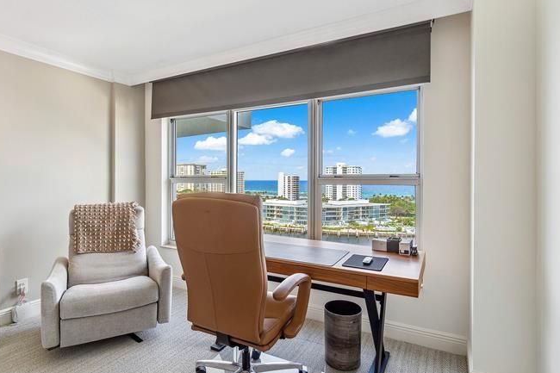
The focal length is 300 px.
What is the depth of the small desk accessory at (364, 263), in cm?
190.5
